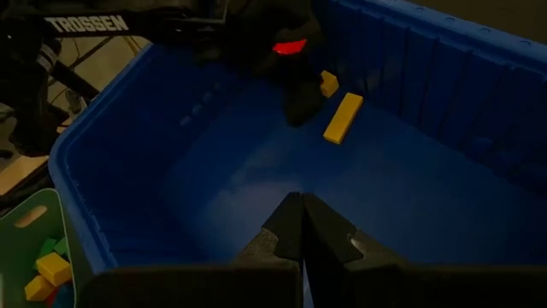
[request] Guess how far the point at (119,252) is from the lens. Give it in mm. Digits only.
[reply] 306
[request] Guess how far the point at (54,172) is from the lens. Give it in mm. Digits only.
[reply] 372
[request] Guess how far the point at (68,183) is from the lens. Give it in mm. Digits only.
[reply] 361
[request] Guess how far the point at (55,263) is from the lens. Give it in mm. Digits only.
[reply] 504
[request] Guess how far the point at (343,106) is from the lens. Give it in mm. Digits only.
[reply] 463
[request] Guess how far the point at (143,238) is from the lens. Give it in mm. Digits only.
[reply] 369
